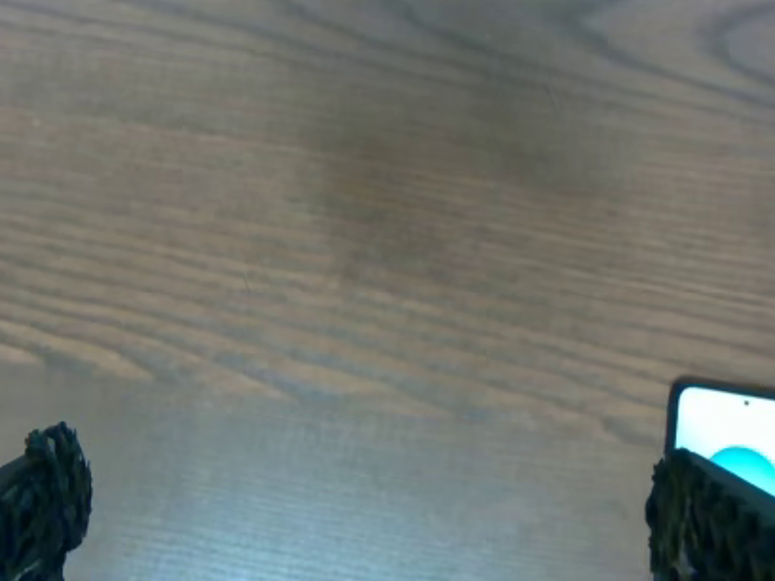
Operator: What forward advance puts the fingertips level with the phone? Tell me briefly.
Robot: 7.2 in from the fingertips.
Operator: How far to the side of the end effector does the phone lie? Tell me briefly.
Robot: Maybe 7.6 in right.
